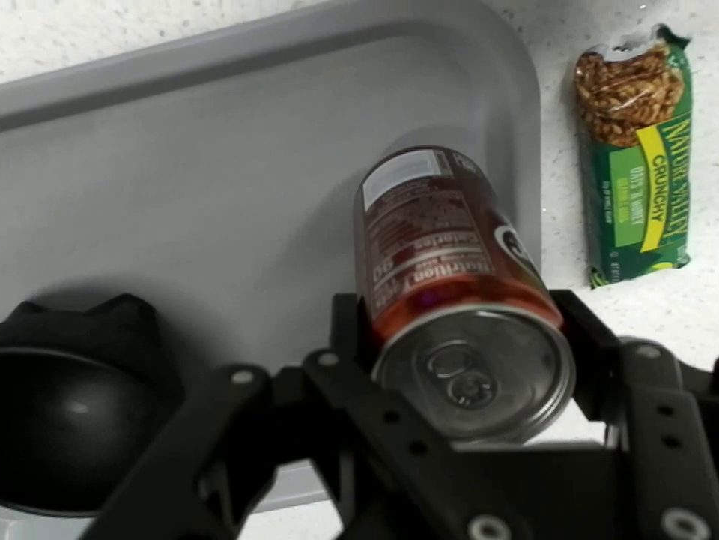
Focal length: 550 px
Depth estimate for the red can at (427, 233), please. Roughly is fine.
16 cm
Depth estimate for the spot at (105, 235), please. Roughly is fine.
26 cm
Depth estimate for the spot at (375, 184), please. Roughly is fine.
20 cm
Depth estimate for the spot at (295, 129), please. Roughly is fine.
24 cm
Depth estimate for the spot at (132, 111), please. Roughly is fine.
23 cm
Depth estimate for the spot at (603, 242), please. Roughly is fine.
27 cm
